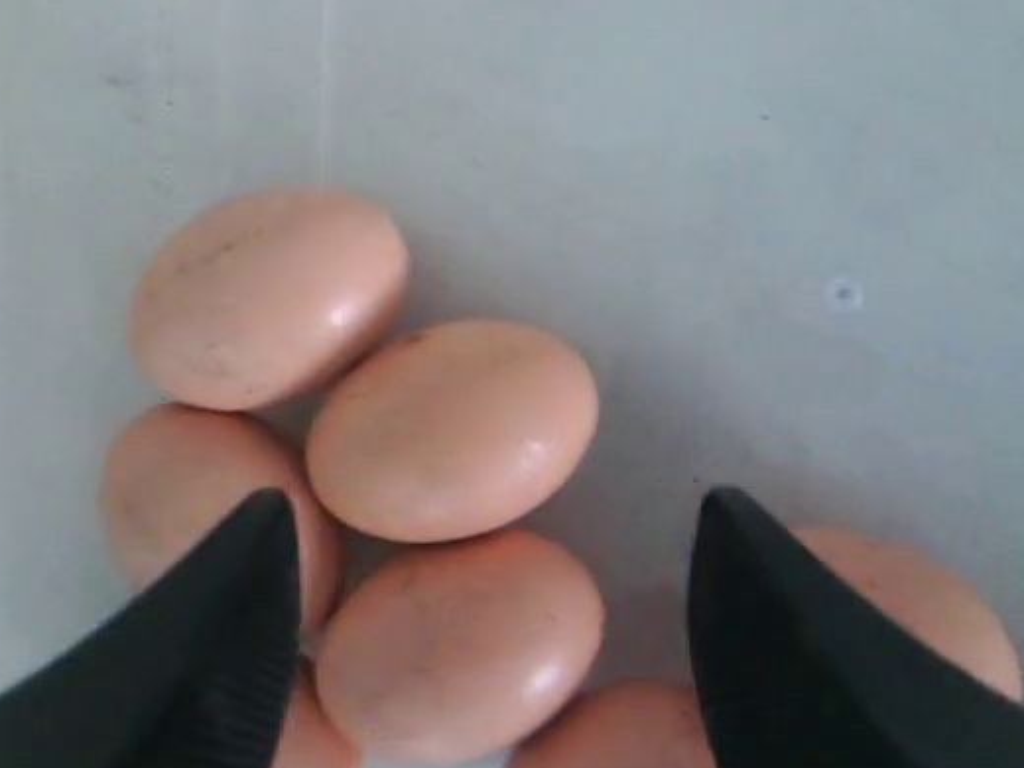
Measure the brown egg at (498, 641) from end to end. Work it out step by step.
Real size: about 5.1 cm
Edges: (319, 678), (603, 621)
Size in pixels = sqrt((603 - 319)^2 + (678 - 621)^2) = 290 px
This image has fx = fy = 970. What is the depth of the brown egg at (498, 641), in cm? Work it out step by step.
Distance from the camera = focal length * real size / size in pixels = 970 * 5.1 / 290 = 17.1 cm
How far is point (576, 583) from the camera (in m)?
0.17
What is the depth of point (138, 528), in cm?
18.2
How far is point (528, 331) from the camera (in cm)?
18.3
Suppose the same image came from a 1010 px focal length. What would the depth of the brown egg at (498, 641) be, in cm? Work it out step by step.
Distance from the camera = focal length * real size / size in pixels = 1010 * 5.1 / 290 = 17.8 cm
